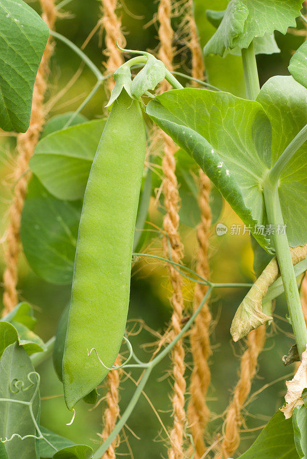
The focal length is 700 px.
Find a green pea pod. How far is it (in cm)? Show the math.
Position in the image: (103, 252)
Edge pixels: (69, 408), (126, 94)
Span in pixels = √((126 − 69)² + (408 − 94)²) = 319 px
Physical span ≈ 8.5 cm
Distance from the camera = focal length × physical span ÷ span in pixels = 700 × 8.5 ÷ 319 = 18.7 cm
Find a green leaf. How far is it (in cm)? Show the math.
Position in the image: (224, 146)
Edge pixels: (180, 89), (268, 244)
Span in pixels = √((268 − 180)² + (244 − 89)²) = 178 px
Physical span ≈ 4.8 cm
Distance from the camera = focal length × physical span ÷ span in pixels = 700 × 4.8 ÷ 178 = 18.9 cm
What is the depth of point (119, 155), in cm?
18.8
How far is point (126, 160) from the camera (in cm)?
18.8
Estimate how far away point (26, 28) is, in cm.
19.6
